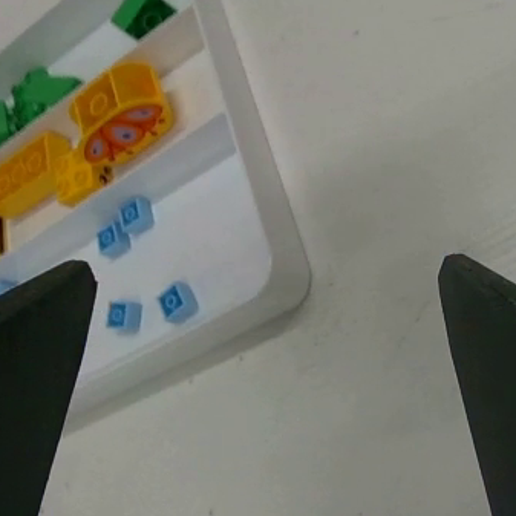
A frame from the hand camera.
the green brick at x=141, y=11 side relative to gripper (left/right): left
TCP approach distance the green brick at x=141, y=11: 0.252 m
